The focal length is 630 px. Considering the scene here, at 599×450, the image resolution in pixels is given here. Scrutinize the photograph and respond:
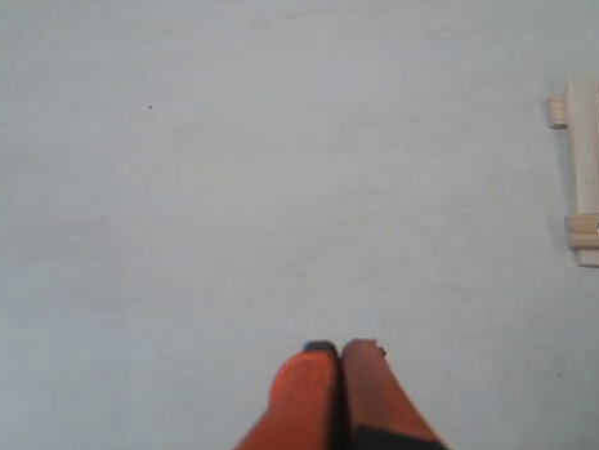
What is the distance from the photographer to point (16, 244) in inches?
12.55

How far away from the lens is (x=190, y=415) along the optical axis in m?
0.30

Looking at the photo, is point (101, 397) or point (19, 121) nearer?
point (101, 397)

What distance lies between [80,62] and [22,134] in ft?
0.17

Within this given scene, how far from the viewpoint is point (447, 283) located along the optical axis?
0.33 metres

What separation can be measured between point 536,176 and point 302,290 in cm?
14.8

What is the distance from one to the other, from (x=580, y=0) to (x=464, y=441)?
0.28m

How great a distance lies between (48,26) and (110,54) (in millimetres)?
38

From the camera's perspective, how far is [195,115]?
35.0 centimetres

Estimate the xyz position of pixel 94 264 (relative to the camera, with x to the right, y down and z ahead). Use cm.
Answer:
(-10.0, 1.9, 31.8)

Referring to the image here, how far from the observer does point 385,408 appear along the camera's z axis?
0.09m

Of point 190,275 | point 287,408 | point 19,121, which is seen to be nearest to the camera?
point 287,408

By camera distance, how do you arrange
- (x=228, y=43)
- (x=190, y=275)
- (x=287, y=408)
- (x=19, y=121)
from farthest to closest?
1. (x=228, y=43)
2. (x=19, y=121)
3. (x=190, y=275)
4. (x=287, y=408)

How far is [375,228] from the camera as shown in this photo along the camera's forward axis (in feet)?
1.09

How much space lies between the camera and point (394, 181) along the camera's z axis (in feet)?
1.13

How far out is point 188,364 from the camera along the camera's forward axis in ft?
1.00

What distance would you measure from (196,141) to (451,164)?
0.14 m

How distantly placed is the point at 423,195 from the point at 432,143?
33mm

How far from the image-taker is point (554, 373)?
1.026 ft

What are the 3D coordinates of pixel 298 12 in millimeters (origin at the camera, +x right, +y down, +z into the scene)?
(-1, -127, 378)

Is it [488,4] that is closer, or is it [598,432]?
[598,432]

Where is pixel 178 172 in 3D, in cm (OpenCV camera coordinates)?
(-6.3, -2.8, 33.8)

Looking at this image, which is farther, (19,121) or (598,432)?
(19,121)
